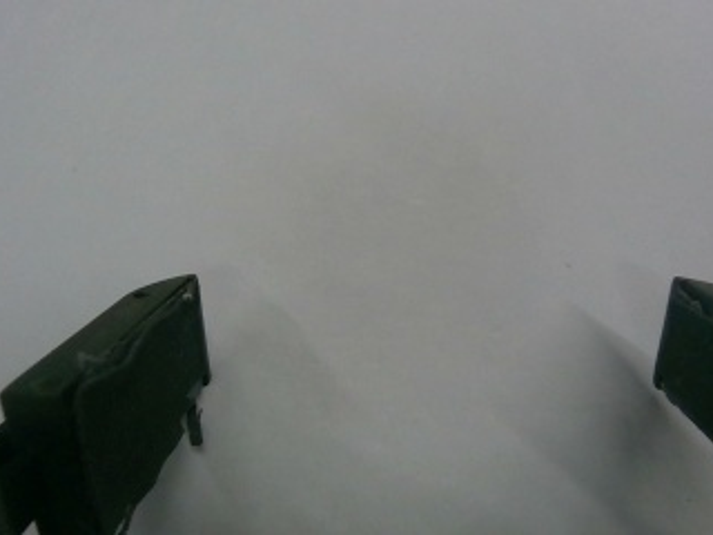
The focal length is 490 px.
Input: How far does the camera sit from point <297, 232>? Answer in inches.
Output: 4.7 inches
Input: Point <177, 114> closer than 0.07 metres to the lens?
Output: no
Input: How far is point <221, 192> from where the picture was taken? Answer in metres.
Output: 0.124 metres
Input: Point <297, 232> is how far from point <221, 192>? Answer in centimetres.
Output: 2.3 centimetres
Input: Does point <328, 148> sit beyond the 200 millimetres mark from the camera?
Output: no
